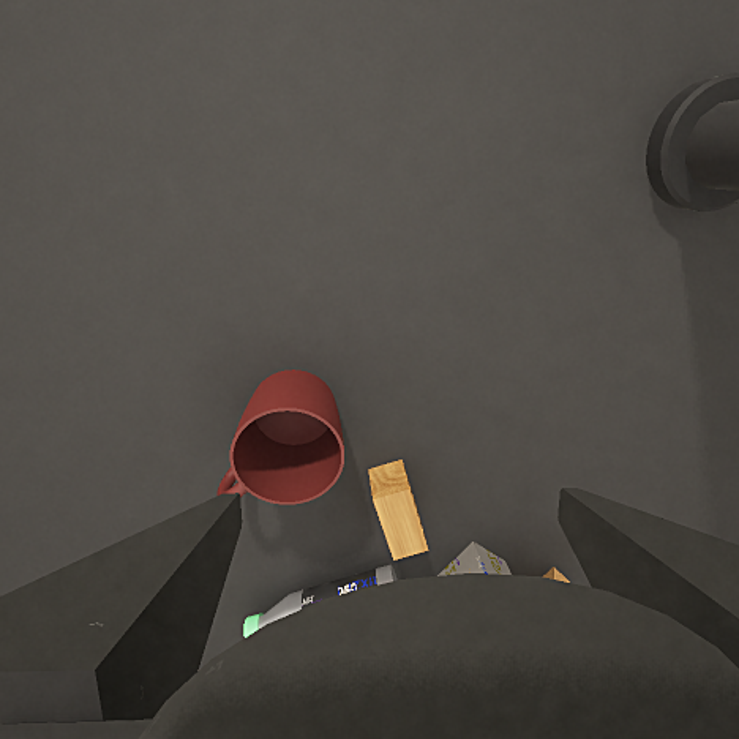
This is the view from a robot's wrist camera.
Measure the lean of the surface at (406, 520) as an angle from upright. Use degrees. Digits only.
90
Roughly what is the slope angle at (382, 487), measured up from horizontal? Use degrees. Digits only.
89
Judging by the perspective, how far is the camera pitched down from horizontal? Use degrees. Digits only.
66
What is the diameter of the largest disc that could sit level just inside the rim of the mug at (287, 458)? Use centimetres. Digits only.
7.4
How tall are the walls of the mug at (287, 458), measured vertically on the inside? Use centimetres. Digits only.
7.1
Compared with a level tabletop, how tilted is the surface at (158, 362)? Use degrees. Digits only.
0
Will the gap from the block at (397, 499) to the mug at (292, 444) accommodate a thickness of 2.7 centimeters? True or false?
true
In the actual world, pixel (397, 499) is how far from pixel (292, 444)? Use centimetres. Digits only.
9.9
